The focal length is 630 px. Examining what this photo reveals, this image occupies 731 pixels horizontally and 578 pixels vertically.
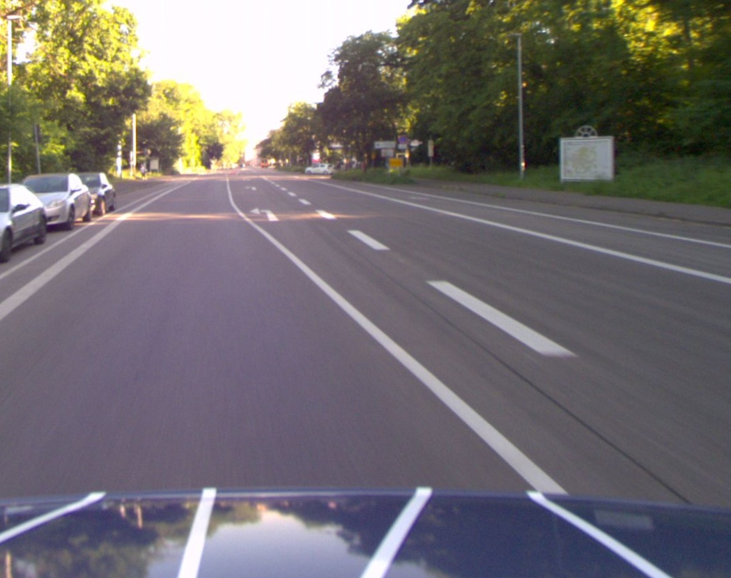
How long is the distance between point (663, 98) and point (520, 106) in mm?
7910

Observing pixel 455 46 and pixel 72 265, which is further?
pixel 455 46

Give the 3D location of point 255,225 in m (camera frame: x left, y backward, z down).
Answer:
(2.96, -16.48, -1.63)

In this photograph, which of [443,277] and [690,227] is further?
[690,227]

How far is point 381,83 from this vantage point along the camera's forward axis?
4958cm

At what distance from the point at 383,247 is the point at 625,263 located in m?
3.79

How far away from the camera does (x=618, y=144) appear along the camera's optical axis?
37.4 m

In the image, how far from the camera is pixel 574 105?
134ft

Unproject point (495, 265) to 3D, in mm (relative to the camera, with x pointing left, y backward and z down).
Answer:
(-1857, -10774, -441)

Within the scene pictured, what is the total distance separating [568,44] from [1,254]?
3456cm

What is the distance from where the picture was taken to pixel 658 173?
27.9 meters

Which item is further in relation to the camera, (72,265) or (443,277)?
(72,265)

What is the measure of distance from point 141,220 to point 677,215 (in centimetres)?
1538

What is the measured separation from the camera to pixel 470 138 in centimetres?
4487

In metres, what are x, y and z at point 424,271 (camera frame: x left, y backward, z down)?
(-0.74, -9.97, -0.30)

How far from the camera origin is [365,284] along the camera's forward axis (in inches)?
349

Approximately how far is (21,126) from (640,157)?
94.3ft

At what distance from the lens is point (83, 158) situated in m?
46.5

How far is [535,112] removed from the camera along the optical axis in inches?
1627

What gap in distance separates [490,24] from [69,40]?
1293 inches

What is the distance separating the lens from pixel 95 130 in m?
46.9

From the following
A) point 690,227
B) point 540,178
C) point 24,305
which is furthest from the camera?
point 540,178

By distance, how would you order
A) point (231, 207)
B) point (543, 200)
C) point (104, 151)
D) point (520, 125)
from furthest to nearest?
point (104, 151)
point (520, 125)
point (543, 200)
point (231, 207)
